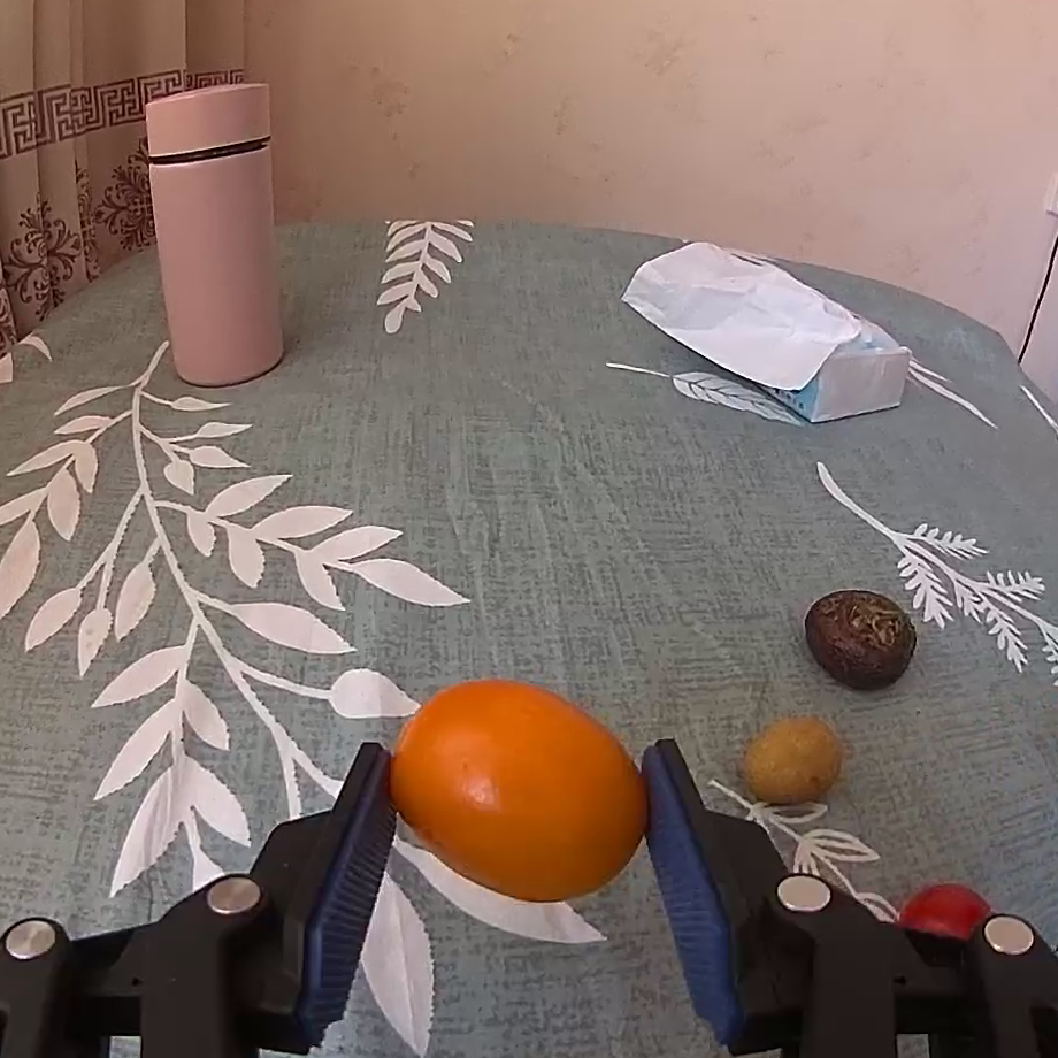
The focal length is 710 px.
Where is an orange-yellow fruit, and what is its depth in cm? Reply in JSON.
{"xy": [510, 782], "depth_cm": 10.2}
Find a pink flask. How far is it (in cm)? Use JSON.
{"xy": [209, 138], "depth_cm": 26.5}
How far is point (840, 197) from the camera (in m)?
0.984
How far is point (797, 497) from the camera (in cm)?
30.4
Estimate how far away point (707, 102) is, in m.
0.887
